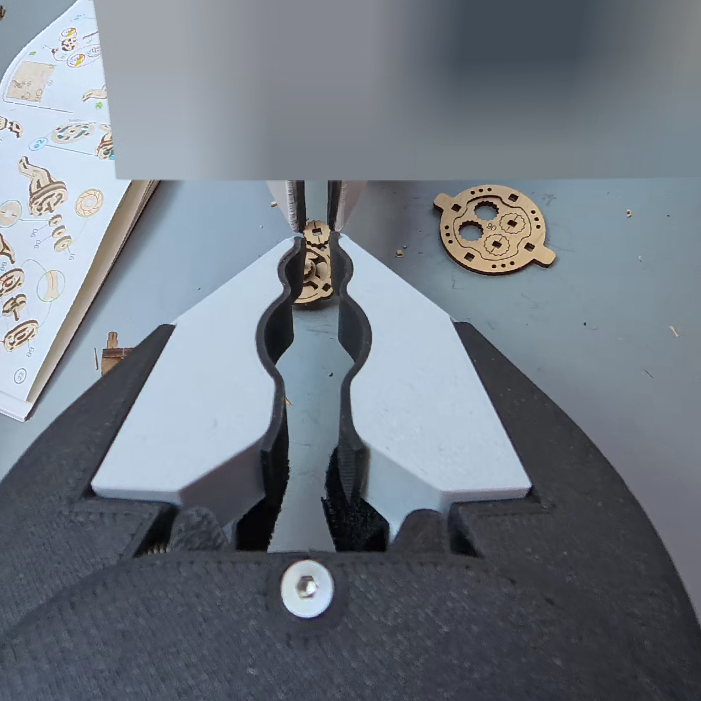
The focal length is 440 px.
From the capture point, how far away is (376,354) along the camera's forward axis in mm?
89

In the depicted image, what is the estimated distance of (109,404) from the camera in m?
0.08

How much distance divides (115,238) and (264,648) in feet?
0.65

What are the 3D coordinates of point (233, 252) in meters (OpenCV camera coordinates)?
(-0.054, -0.047, 0.196)

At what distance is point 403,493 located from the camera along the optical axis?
0.236ft

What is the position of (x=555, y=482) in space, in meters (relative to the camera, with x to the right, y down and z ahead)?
(0.029, 0.018, 0.071)

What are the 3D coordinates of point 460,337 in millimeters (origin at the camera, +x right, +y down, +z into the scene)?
(22, -4, 94)

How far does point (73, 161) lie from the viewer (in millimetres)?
200

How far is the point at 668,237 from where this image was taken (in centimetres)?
17.6

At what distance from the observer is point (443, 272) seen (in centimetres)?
18.2

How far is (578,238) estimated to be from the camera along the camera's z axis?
0.18 m

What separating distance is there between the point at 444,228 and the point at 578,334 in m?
0.06

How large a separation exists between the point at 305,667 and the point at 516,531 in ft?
0.10

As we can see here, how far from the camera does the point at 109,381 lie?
81 mm

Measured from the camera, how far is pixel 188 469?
2.74 inches

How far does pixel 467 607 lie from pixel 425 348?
46 mm
